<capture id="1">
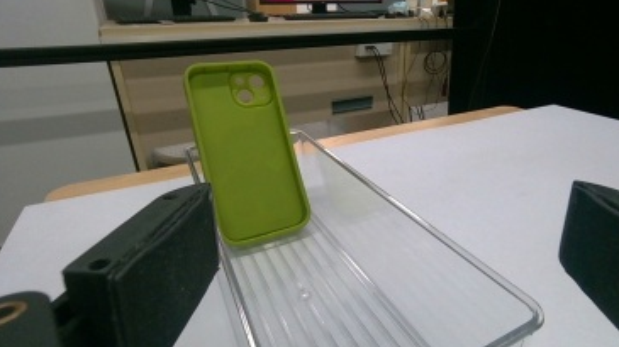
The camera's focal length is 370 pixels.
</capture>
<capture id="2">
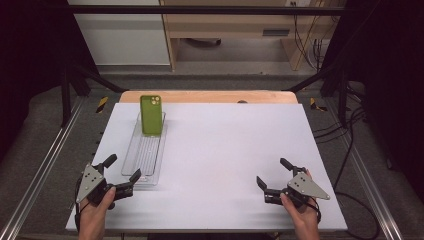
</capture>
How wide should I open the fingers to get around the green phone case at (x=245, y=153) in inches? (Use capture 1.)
2.9

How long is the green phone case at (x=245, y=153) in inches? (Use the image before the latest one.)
6.1

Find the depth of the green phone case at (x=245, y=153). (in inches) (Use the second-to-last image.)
12.1

